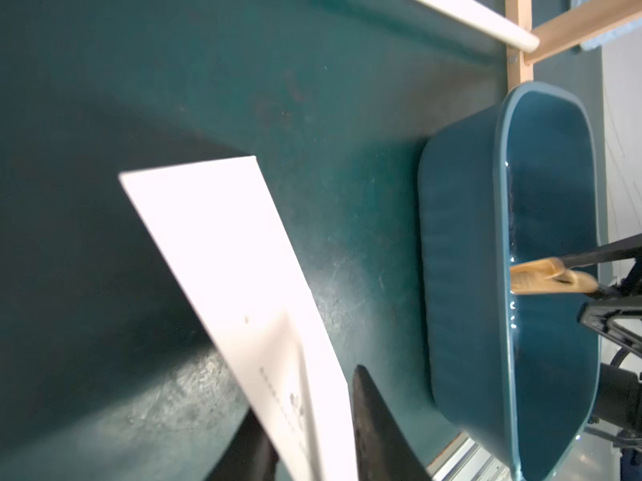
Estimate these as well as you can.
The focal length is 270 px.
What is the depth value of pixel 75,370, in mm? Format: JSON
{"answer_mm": 102}
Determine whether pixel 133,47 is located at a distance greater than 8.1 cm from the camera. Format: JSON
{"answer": true}
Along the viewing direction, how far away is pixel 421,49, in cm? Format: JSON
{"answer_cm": 19.9}
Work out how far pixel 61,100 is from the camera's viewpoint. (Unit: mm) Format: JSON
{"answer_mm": 96}
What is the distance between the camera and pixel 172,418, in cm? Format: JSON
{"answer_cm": 12.1}
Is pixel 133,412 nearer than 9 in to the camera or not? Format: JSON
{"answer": true}
